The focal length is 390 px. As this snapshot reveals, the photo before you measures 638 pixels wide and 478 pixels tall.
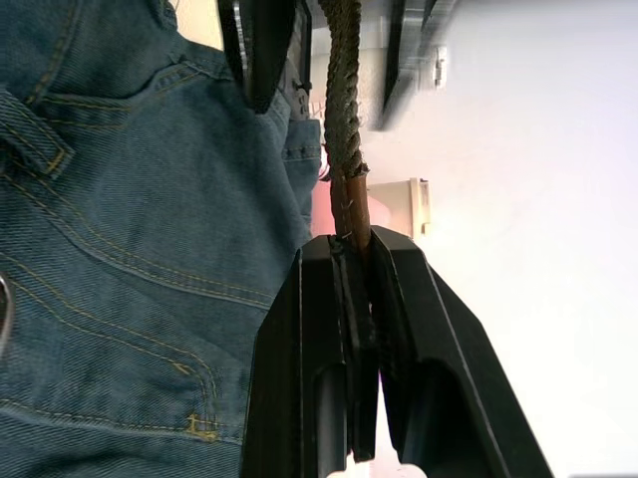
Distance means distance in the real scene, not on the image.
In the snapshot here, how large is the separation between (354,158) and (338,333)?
3.8 cm

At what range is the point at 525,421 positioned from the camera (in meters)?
0.055

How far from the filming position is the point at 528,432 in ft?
0.176

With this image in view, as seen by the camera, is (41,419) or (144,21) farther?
(144,21)

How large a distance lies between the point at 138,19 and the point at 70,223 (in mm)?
121

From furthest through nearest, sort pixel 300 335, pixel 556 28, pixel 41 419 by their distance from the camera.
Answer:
1. pixel 556 28
2. pixel 41 419
3. pixel 300 335

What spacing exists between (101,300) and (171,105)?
125 millimetres

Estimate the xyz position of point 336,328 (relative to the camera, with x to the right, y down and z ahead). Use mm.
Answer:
(3, 14, 61)

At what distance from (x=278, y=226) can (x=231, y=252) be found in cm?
3.9

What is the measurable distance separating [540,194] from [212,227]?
0.716 metres

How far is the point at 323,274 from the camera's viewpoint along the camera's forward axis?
0.229 ft

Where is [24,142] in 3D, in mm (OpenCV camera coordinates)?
(-110, -35, 144)

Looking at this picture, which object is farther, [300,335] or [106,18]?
[106,18]

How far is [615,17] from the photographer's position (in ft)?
2.551

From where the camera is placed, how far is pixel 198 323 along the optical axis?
0.221 m

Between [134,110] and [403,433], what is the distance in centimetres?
20.5

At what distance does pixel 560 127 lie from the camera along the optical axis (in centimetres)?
77.5

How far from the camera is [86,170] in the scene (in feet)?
0.563

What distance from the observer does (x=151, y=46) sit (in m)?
0.218

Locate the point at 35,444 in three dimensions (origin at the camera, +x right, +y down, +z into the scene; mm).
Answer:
(-101, 75, 138)

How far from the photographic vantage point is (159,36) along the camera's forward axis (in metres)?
0.225

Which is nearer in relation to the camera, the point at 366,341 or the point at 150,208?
the point at 366,341

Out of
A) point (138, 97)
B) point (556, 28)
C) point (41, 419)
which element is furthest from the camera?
point (556, 28)
